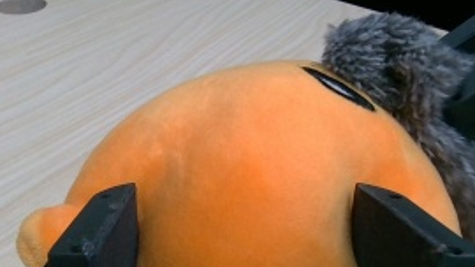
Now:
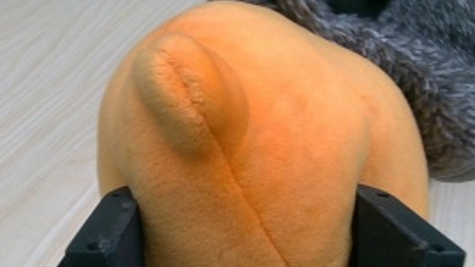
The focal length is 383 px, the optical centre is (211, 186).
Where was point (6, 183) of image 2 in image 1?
hidden
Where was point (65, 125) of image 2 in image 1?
hidden
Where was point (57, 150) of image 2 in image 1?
hidden
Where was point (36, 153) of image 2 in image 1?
hidden
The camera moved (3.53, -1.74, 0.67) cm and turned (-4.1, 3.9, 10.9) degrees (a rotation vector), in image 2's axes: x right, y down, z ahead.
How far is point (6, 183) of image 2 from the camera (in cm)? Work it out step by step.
In image 1: hidden, so can't triangulate
Depth ~ 21.8 cm
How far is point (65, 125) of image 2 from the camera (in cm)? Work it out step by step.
In image 1: hidden, so can't triangulate
Depth ~ 25.0 cm
